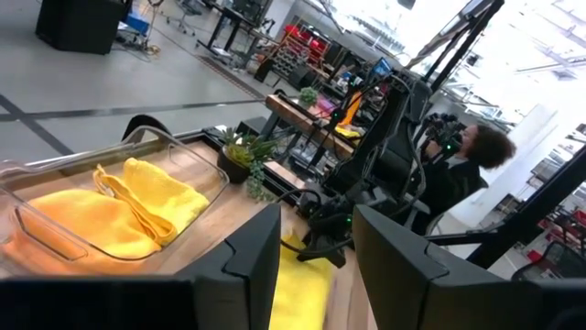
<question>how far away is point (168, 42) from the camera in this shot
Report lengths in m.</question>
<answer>4.799 metres</answer>
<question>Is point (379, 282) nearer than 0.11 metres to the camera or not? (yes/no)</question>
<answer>yes</answer>
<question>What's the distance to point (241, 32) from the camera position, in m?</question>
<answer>5.282 metres</answer>
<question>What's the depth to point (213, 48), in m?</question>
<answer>5.428 metres</answer>
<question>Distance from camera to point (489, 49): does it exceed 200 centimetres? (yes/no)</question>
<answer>yes</answer>
